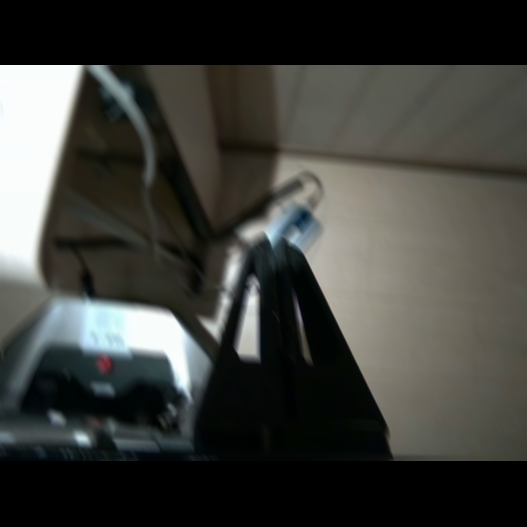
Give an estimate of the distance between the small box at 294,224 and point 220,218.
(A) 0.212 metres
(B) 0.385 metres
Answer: (A) 0.212 metres
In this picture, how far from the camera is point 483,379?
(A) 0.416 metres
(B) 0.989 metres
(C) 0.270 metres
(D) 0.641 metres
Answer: (B) 0.989 metres
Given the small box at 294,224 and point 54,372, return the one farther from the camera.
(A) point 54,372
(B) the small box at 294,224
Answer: (B) the small box at 294,224
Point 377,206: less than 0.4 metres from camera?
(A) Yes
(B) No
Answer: (B) No
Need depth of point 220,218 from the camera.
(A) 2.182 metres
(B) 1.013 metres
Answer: (B) 1.013 metres
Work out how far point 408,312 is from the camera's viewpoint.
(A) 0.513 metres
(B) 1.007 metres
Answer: (B) 1.007 metres
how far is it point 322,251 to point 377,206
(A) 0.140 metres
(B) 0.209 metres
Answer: (B) 0.209 metres
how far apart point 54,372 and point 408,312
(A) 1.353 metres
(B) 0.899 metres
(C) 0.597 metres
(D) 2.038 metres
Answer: (B) 0.899 metres
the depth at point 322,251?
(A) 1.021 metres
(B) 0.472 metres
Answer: (A) 1.021 metres
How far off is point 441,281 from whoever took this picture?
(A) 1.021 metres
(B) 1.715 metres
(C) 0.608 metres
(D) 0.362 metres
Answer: (A) 1.021 metres
